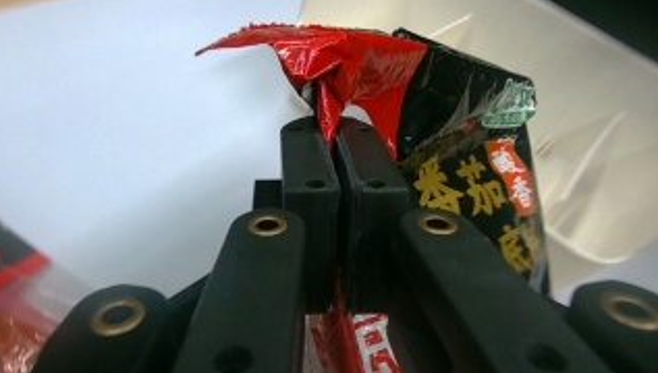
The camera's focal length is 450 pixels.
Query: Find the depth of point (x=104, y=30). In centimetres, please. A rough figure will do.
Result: roughly 31 centimetres
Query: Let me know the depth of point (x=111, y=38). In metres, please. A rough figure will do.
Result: roughly 0.31 metres
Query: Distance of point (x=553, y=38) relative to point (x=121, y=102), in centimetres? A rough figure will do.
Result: roughly 29 centimetres
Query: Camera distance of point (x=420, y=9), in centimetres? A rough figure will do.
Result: roughly 36 centimetres
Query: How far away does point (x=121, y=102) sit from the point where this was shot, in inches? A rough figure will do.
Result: roughly 11 inches
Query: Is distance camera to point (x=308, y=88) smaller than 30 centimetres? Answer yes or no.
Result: yes
